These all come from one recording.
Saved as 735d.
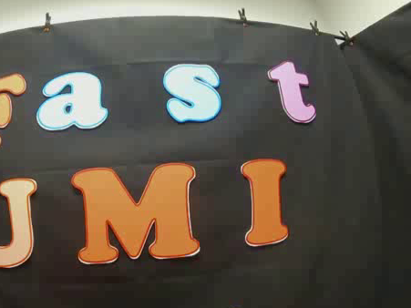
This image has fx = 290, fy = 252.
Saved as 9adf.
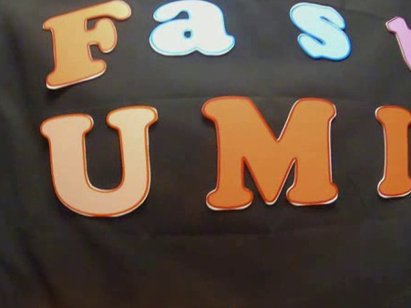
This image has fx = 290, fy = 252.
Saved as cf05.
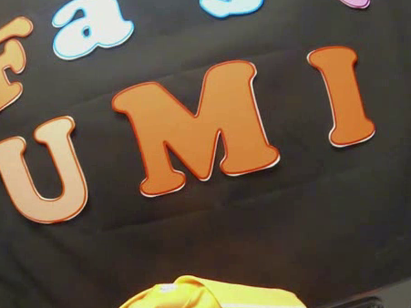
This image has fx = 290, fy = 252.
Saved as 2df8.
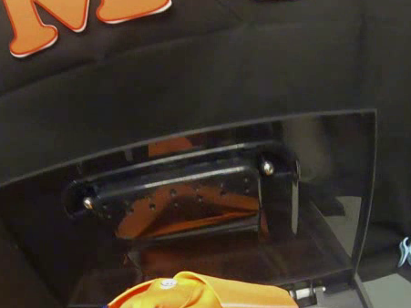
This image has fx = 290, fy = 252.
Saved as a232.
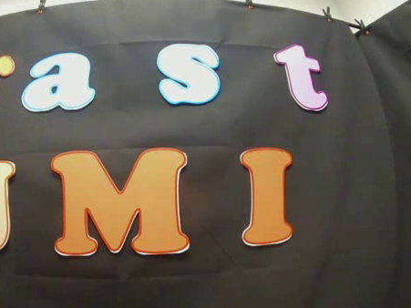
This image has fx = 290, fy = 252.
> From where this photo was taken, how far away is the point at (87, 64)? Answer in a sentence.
In camera coordinates, the point at (87, 64) has a depth of 0.855 m.
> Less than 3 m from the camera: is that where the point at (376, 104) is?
Yes.
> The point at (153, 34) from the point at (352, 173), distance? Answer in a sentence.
The straight-line distance between the point at (153, 34) and the point at (352, 173) is 0.890 m.
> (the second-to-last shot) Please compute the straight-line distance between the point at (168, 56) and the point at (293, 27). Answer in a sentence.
The straight-line distance between the point at (168, 56) and the point at (293, 27) is 0.317 m.
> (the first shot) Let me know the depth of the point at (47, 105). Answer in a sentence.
The range from the camera to the point at (47, 105) is 0.859 m.
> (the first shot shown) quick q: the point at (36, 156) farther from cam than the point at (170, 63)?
No.
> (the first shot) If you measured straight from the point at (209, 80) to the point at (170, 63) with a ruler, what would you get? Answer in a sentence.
distance from the point at (209, 80) to the point at (170, 63) is roughly 0.161 m
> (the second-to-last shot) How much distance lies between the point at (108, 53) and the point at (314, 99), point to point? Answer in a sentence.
The point at (108, 53) and the point at (314, 99) sit about 0.509 m from each other.
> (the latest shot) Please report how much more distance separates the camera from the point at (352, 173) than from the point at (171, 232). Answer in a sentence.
The distance from the camera to the point at (352, 173) exceeds that to the point at (171, 232) by 0.197 m.
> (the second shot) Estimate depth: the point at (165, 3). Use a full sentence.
The distance from the camera to the point at (165, 3) comes out to 0.785 m.
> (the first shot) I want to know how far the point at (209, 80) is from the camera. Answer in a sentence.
The picture puts the point at (209, 80) at a depth of 1.047 m.
